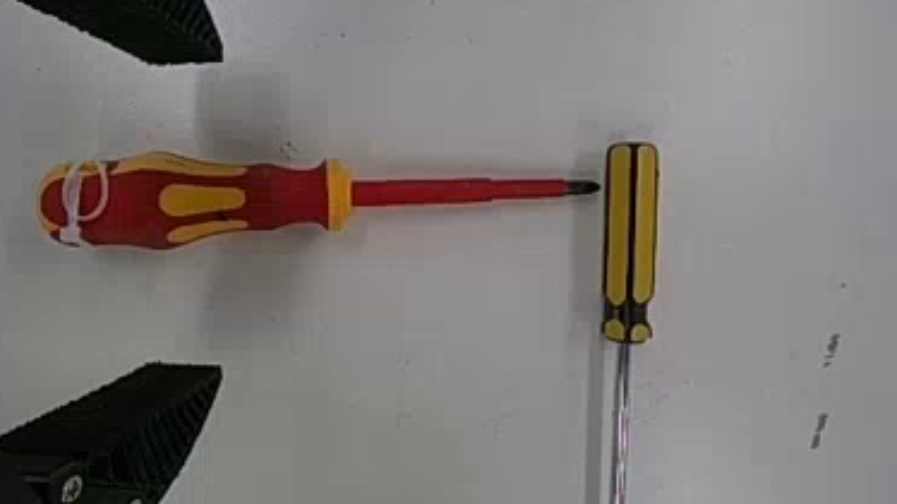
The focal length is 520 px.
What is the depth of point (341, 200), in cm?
17.9
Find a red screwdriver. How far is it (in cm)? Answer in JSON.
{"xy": [154, 200], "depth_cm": 16.4}
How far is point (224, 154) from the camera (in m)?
0.197
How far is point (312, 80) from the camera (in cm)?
20.1
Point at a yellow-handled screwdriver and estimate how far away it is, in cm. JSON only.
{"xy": [631, 162], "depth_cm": 19.9}
